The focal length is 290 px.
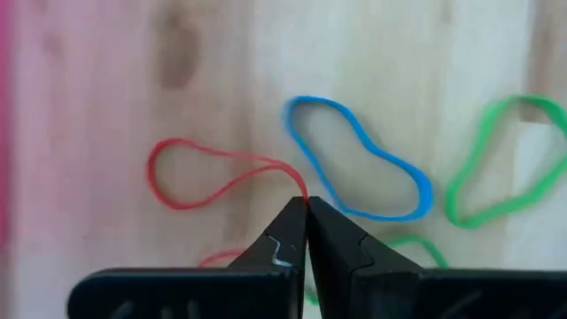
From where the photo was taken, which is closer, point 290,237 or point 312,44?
point 290,237

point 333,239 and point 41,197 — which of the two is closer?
point 333,239

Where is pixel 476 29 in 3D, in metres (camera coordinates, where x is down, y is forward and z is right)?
(-0.058, 0.125, 0.084)

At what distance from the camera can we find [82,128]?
0.381ft

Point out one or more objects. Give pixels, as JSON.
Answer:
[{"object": "blue band", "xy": [363, 173]}, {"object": "thin red rubber band", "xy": [208, 174]}]

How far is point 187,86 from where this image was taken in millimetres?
118

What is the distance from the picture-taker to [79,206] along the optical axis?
0.387ft

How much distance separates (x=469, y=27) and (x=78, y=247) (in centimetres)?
19.3

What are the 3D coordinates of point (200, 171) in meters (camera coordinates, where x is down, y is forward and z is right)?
(0.004, 0.121, -0.036)

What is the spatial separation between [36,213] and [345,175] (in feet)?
0.425

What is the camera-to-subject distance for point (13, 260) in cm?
11.8

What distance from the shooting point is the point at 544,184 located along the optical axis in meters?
0.132

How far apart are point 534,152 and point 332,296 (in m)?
0.124

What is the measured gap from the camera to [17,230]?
117mm

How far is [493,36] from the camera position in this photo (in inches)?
4.97

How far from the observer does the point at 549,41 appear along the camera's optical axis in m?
0.128

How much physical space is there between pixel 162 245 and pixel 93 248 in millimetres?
29
